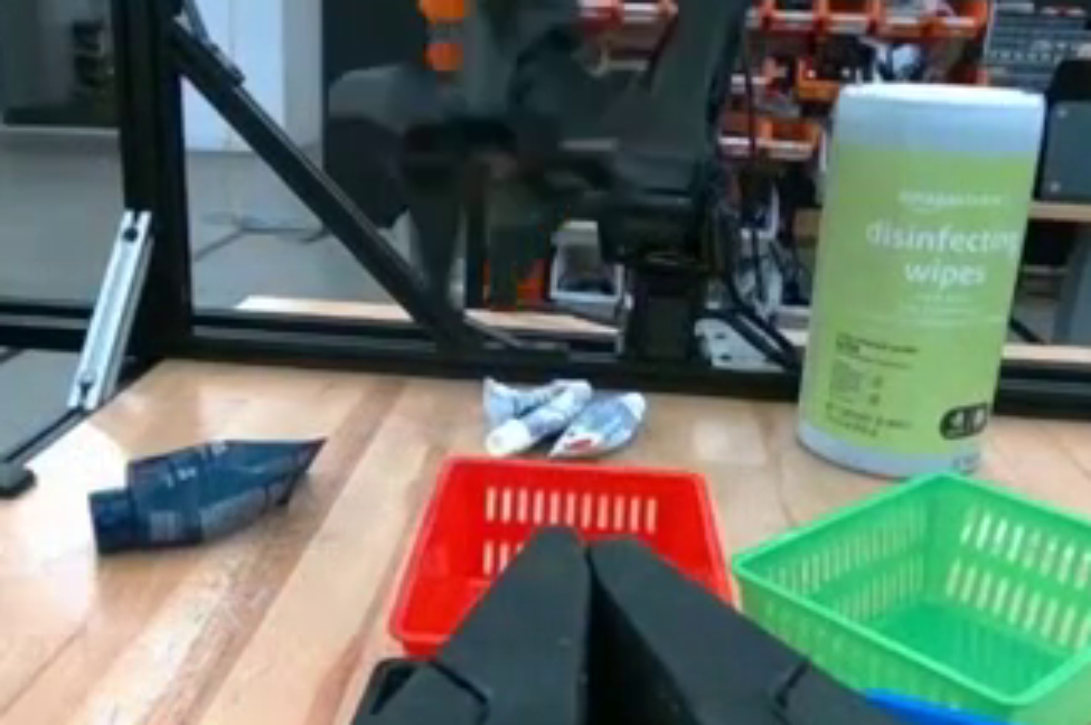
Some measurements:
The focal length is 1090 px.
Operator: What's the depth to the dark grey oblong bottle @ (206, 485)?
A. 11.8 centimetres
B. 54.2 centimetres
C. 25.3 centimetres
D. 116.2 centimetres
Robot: B
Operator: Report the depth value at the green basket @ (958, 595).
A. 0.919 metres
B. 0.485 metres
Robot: B
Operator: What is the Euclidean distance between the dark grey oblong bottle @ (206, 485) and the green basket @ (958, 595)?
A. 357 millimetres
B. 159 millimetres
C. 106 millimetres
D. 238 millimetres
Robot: A
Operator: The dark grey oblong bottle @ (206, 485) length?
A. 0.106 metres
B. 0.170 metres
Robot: A
